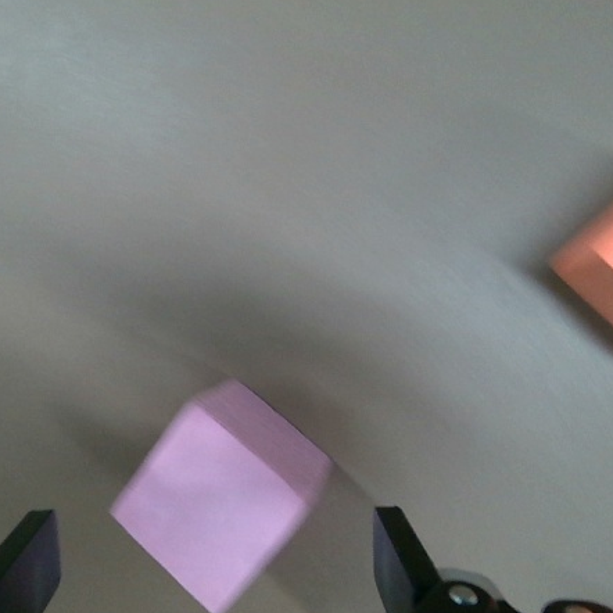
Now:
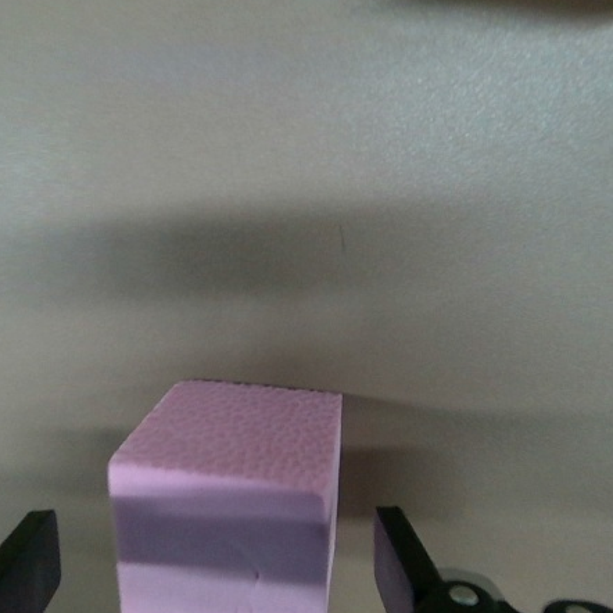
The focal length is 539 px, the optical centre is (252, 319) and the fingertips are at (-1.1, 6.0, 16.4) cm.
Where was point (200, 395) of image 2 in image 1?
[245, 396]
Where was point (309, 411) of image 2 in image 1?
[308, 453]
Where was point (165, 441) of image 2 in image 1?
[222, 410]
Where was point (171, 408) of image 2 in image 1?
[228, 390]
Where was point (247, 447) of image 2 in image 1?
[268, 446]
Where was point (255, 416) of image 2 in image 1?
[276, 432]
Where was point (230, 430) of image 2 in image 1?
[260, 430]
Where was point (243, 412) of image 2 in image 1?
[268, 425]
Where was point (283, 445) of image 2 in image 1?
[289, 460]
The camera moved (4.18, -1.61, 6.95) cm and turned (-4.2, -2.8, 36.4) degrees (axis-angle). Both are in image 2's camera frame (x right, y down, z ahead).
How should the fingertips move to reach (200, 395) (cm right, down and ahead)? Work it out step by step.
Same point in image 1: (245, 396)
Lens distortion: small
With the camera's turn undone = (245, 396) rotated by (4.2, 2.8, -36.4) degrees = (304, 340)
Disparity in x = 304 - 200 = 104 px
Pixels from centre = 304 - 252 = 52 px
Depth = (focal length × move right - pixels from centre × move ahead) / disparity = (539 × 4.18 - 52 × 6.95) / 104 = (2253.02 - 361.4) / 104 = 1891.62 / 104 = 18.2 cm
Right of the camera = (x - centre x) × depth / focal length = (200 - 252) × 18.2 / 539 = -1.8 cm
Down from the camera = (y - centre y) × depth / focal length = (395 - 319) × 18.2 / 539 = 2.6 cm
Offset = (right, down, depth) - fingertips = (-1.8, 2.6, 18.2) - (-1.1, 6.0, 16.4) = (-0.7, -3.4, 1.8) cm
Between the fingers? no
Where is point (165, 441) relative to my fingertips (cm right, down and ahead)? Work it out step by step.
Same point in image 1: (222, 410)
Lens distortion: small
With the camera's turn undone = (222, 410) rotated by (4.2, 2.8, -36.4) degrees = (294, 364)
Disparity in x = 294 - 165 = 129 px
Pixels from centre = 294 - 252 = 42 px
Depth = (focal length × move right - pixels from centre × move ahead) / disparity = (539 × 4.18 - 42 × 6.95) / 129 = (2253.02 - 291.9) / 129 = 1961.12 / 129 = 15.2 cm
Right of the camera = (x - centre x) × depth / focal length = (165 - 252) × 15.2 / 539 = -2.5 cm
Down from the camera = (y - centre y) × depth / focal length = (441 - 319) × 15.2 / 539 = 3.4 cm
Offset = (right, down, depth) - fingertips = (-2.5, 3.4, 15.2) - (-1.1, 6.0, 16.4) = (-1.4, -2.6, -1.2) cm
Between the fingers? no
